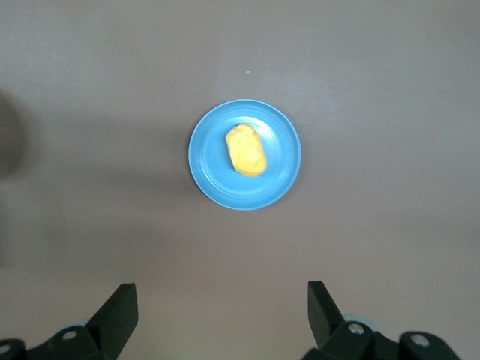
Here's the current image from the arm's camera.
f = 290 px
(1) Along the camera axes (x forward, y right, z down), how far is the potato from the camera in each direction? Give signed values in meters.
Solution: (0.480, 0.009, -0.051)
